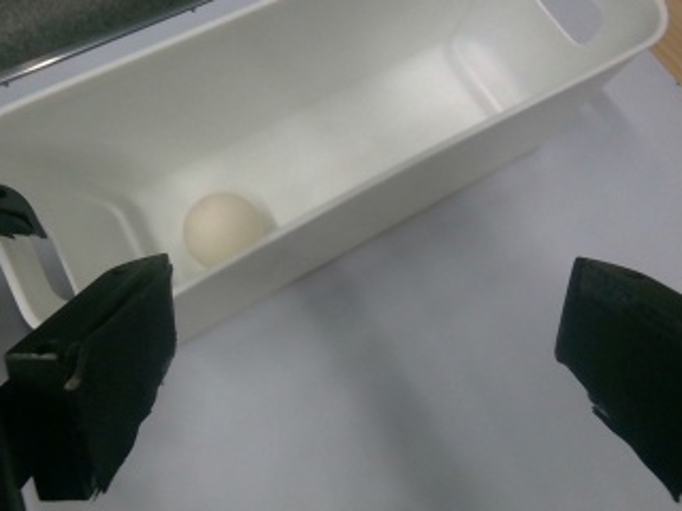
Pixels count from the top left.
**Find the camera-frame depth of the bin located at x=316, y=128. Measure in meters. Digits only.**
0.276

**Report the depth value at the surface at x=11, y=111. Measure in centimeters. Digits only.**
16.8

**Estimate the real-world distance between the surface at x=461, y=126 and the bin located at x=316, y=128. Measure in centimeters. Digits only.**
8.7

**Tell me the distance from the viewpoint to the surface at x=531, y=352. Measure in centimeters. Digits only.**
25.0

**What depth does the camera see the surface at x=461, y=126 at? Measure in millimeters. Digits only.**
283

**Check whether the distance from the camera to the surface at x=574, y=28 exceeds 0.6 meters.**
no

